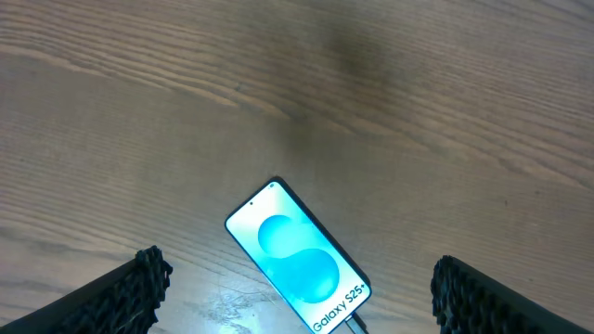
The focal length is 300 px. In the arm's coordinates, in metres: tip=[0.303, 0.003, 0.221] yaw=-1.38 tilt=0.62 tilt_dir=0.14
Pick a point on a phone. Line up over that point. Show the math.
Phone: at (312, 273)
Where the gripper would land: (290, 234)
Offset right in the image ≈ 0.023 m
Offset up in the image ≈ -0.038 m
Image right, in the arm's axes = (cos(yaw), sin(yaw)) = (cos(-1.38), sin(-1.38)) = (0.190, -0.982)
Image up, in the arm's axes = (-sin(yaw), cos(yaw)) = (0.982, 0.190)
Move = offset right · image right + offset up · image up = 0.023 · (0.190, -0.982) + (-0.038) · (0.982, 0.190) = (-0.033, -0.030) m
New position = tip + move = (0.303, 0.003) + (-0.033, -0.030) = (0.270, -0.027) m
Length of the move = √((-0.033)² + (-0.030)²) = 0.045 m
Lined up before the move (within 0.02 m)? 0.045 ≥ 0.02, so no
